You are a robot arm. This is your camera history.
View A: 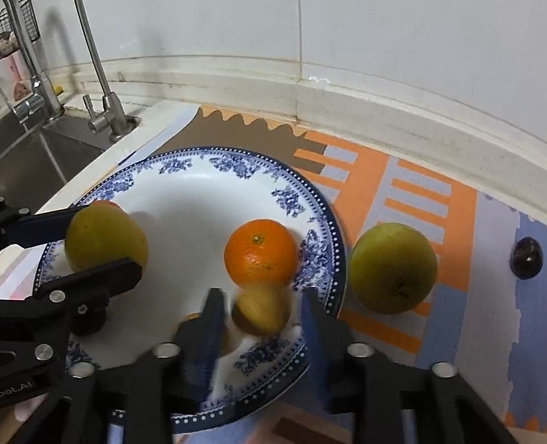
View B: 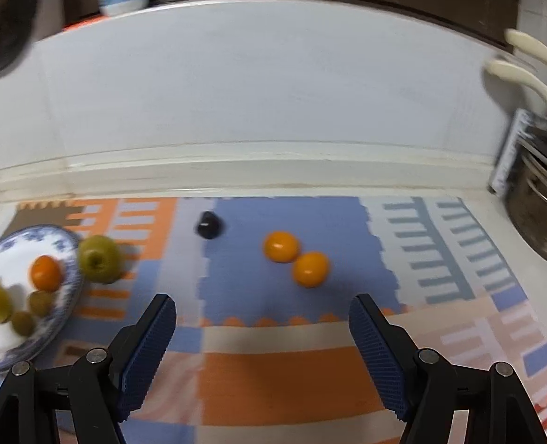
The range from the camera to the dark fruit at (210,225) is 0.302 meters.
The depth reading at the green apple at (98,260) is 0.237 meters.
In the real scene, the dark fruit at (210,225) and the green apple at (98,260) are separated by 0.122 meters, point to point.
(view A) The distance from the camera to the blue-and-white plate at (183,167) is 0.233 meters.
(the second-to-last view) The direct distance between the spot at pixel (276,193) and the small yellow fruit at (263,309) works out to 0.115 meters.
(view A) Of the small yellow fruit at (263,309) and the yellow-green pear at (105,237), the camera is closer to the small yellow fruit.
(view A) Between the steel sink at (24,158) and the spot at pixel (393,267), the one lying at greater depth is the steel sink at (24,158).
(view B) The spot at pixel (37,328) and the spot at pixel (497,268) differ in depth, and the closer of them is the spot at pixel (37,328).
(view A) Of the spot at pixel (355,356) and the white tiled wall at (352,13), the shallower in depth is the spot at pixel (355,356).
